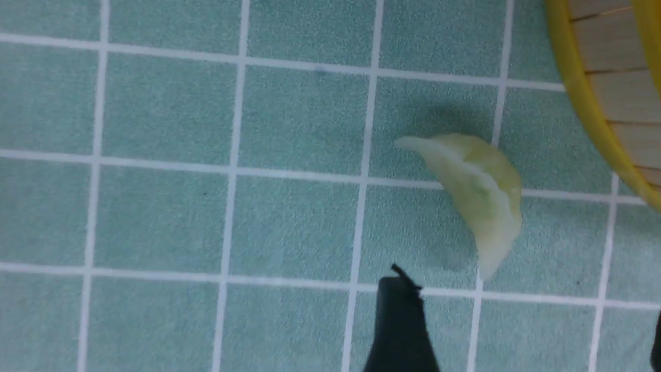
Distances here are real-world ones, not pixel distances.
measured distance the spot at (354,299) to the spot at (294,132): 6.6 centimetres
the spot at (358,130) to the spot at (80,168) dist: 9.7 centimetres
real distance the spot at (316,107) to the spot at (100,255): 9.1 centimetres
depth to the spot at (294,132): 21.2 centimetres
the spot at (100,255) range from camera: 20.8 centimetres
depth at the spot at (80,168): 20.4 centimetres
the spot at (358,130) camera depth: 21.5 centimetres
